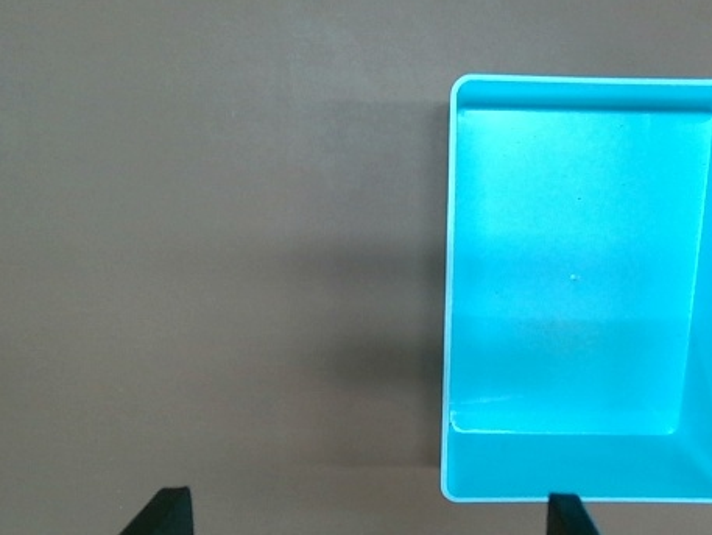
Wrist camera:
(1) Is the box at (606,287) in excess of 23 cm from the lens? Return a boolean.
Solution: true
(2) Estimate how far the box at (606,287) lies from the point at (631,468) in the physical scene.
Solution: approximately 15.8 cm
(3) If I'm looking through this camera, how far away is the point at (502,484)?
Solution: approximately 47.7 cm
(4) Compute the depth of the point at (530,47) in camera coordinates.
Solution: approximately 49.5 cm
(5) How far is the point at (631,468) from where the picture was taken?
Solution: approximately 48.9 cm
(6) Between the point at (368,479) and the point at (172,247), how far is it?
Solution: approximately 28.4 cm
